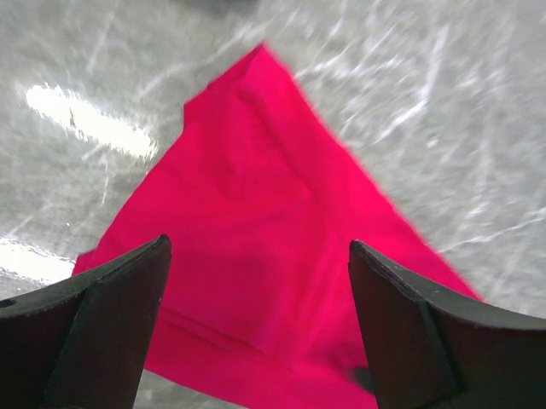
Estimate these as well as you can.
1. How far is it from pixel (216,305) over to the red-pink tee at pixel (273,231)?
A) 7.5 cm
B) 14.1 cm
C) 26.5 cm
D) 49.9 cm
A
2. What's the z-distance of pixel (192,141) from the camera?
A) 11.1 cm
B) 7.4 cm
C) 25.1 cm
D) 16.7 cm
C
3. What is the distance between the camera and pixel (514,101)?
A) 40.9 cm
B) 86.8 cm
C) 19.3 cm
A
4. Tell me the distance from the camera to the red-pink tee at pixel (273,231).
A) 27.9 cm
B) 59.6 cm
A
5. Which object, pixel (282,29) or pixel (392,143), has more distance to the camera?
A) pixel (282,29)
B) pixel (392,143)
B
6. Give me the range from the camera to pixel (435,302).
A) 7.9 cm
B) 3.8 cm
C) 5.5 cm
A
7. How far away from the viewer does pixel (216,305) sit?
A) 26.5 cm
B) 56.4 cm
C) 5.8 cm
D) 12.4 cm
A
